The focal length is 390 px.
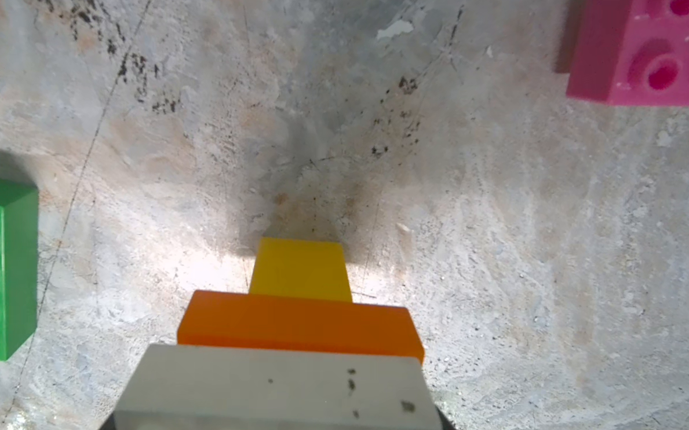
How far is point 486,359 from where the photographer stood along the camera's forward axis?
0.598 feet

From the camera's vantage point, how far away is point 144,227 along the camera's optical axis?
0.14 meters

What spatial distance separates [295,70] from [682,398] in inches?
8.38

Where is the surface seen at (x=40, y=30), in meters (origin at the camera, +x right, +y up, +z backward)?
(-0.102, 0.058, -0.115)

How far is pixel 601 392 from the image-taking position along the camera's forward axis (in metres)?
0.20

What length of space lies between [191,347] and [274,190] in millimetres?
69

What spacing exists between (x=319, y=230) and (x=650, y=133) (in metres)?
0.12

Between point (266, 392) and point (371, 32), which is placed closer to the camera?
point (266, 392)

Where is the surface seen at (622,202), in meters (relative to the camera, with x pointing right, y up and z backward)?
(0.099, 0.005, -0.163)

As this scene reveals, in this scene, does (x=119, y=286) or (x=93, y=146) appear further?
(x=119, y=286)

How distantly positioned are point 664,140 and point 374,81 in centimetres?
10.3

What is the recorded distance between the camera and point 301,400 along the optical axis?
0.08 m

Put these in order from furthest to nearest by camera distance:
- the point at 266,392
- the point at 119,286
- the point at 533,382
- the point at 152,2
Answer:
the point at 533,382, the point at 119,286, the point at 152,2, the point at 266,392

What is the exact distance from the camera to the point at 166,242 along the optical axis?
0.15 metres

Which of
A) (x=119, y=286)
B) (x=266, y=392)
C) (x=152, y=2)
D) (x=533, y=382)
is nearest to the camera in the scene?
(x=266, y=392)

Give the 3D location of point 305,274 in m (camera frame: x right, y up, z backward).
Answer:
(-0.013, -0.018, -0.129)

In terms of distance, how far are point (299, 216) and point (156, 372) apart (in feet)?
0.26

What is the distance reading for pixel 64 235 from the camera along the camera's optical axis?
14.0cm

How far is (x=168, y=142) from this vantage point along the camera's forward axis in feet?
0.44

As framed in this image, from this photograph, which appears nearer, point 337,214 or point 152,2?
point 152,2

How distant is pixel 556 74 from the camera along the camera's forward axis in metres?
0.14

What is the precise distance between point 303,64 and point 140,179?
0.236ft

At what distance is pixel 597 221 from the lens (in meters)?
0.17
